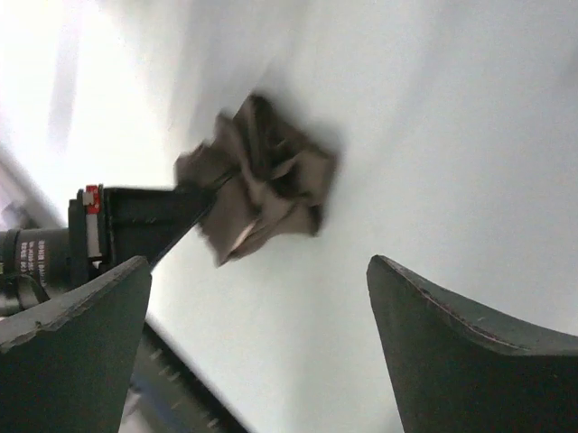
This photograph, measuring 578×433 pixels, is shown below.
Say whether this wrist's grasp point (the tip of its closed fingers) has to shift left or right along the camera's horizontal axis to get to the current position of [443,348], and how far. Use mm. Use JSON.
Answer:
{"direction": "right", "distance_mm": 47}

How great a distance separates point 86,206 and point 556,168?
0.869 ft

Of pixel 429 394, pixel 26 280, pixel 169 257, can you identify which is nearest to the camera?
pixel 429 394

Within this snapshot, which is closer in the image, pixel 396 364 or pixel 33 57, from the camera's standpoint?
pixel 396 364

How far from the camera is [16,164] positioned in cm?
63.3

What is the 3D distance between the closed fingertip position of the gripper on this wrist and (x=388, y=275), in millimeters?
48

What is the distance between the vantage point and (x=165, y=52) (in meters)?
0.347

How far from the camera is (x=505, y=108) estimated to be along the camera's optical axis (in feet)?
0.647

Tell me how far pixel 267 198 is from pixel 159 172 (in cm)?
16.8

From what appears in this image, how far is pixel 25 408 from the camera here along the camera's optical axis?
0.221ft

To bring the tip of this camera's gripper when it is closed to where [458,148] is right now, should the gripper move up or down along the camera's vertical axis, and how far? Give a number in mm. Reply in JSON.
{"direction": "up", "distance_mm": 54}

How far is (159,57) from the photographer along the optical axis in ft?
1.161

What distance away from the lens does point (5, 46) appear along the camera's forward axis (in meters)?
0.588

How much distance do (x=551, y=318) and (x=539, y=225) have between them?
0.049m

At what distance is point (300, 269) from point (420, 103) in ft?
0.453

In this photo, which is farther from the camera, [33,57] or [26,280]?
[33,57]

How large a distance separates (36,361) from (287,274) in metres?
0.231

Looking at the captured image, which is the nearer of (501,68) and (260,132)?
(501,68)

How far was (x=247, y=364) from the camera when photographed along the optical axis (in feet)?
1.110

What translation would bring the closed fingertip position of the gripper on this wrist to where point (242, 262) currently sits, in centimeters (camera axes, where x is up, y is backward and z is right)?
(-2.1, -17.6, -2.8)

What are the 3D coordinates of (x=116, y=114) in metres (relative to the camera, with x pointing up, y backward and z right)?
(0.113, -0.413, -0.191)

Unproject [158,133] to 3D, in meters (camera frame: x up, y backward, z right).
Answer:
(0.081, -0.371, -0.128)

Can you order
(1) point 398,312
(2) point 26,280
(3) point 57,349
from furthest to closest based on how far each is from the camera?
1. (2) point 26,280
2. (1) point 398,312
3. (3) point 57,349

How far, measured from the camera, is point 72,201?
0.245 metres

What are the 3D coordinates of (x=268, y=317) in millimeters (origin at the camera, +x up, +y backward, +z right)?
(-82, -315, -17)

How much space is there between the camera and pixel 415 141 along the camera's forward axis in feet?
0.738

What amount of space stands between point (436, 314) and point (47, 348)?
0.284ft
